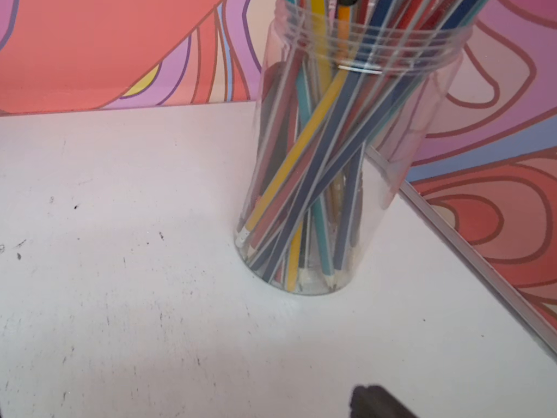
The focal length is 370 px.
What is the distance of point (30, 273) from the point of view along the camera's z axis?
0.684ft

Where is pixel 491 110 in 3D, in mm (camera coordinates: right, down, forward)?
(172, -79, 367)

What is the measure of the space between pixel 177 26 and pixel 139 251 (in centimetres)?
26.0

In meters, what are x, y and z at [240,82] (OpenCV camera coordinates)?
(-0.050, -0.147, 0.455)

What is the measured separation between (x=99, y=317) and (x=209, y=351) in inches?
2.66

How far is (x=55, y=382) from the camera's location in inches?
6.67

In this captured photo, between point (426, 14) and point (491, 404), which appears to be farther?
point (491, 404)

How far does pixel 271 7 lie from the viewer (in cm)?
41.9

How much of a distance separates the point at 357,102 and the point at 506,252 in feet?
0.84

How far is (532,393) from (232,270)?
0.17 meters

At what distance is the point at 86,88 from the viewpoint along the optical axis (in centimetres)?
37.7

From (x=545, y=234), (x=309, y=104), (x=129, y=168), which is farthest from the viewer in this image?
(x=545, y=234)

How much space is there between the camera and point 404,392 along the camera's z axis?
220 millimetres

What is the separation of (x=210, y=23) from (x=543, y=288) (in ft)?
1.22

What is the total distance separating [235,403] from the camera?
19.0cm

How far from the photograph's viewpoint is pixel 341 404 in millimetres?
205

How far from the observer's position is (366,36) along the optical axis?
155 millimetres

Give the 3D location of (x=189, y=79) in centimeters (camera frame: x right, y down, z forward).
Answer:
(-10.7, -14.6, 42.6)

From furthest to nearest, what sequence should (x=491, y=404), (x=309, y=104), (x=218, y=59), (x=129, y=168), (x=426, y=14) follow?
1. (x=218, y=59)
2. (x=129, y=168)
3. (x=491, y=404)
4. (x=309, y=104)
5. (x=426, y=14)

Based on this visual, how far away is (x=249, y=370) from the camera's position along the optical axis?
0.669 feet

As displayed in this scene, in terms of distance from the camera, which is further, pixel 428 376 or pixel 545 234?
pixel 545 234

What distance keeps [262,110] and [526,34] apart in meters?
0.24

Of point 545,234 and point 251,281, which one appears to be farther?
point 545,234
